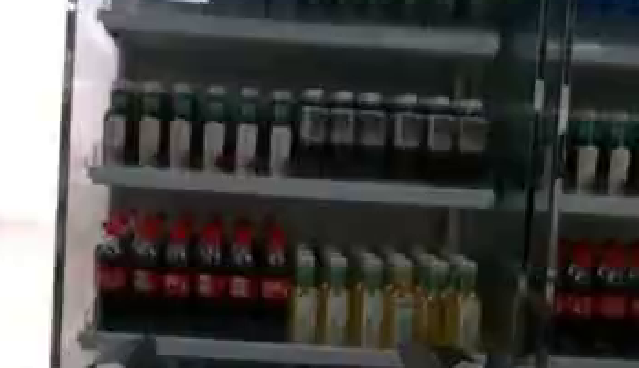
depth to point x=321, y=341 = 1.33 m
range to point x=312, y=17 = 1.41 m
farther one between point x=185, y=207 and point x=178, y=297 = point x=185, y=207
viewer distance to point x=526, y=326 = 1.28 m
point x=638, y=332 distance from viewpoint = 1.44 m
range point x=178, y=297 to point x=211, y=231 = 0.17 m
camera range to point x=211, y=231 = 1.36 m
